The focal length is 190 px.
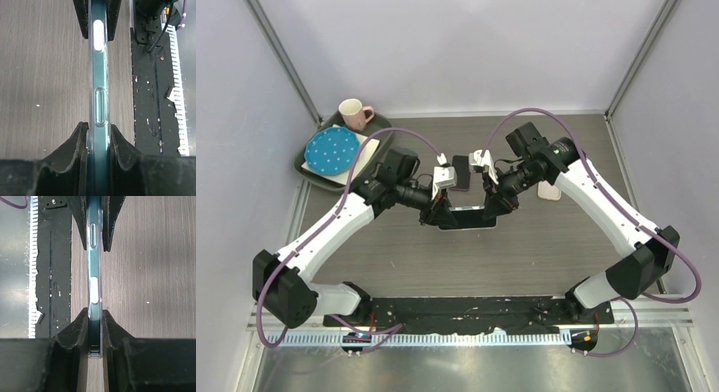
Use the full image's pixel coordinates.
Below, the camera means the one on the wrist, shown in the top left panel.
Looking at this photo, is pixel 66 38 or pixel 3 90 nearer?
pixel 3 90

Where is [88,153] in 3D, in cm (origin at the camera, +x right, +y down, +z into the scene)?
(-0.5, 2.8, 9.7)

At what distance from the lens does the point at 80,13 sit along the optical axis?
12.1 centimetres

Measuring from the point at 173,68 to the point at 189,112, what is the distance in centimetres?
11.1

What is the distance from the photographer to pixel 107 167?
0.092 metres

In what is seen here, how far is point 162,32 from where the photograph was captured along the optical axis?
44.2 centimetres

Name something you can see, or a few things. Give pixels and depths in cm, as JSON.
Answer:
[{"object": "phone", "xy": [103, 74], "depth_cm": 10.5}]

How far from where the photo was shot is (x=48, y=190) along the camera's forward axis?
4.3 cm

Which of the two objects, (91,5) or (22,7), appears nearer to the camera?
(91,5)

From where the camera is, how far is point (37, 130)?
337mm

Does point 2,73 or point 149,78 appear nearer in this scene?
point 2,73

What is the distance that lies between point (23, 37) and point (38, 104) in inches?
5.40

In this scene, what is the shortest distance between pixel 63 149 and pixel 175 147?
363 millimetres

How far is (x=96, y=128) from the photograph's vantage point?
3.82 inches

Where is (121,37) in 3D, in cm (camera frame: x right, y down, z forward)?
(5.4, -13.7, 44.0)

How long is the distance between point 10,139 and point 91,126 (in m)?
0.271

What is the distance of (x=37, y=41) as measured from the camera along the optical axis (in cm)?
38.3

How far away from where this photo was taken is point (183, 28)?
1.639 feet
